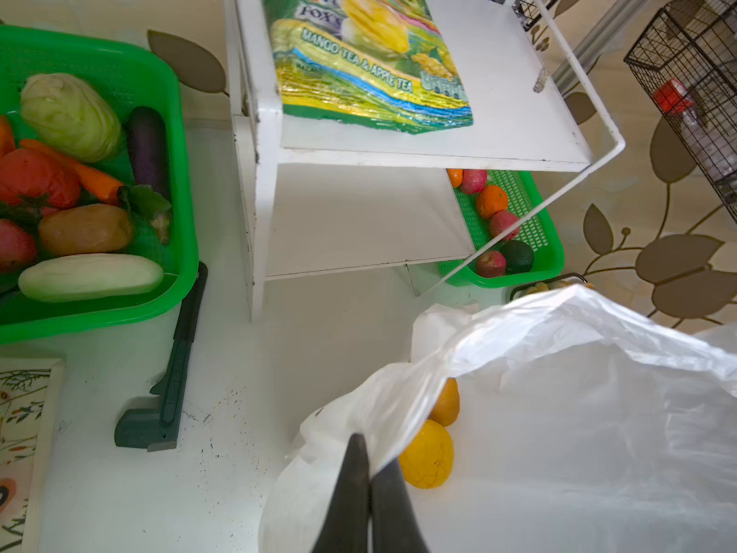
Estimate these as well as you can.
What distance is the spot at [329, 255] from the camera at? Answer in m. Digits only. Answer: 0.346
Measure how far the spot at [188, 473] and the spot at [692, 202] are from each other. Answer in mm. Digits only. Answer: 897
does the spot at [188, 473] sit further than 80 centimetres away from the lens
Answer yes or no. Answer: No
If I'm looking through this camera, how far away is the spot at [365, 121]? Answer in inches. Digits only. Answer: 7.3
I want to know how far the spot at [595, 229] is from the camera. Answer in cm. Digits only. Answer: 71.0
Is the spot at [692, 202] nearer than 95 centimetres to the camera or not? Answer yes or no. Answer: Yes
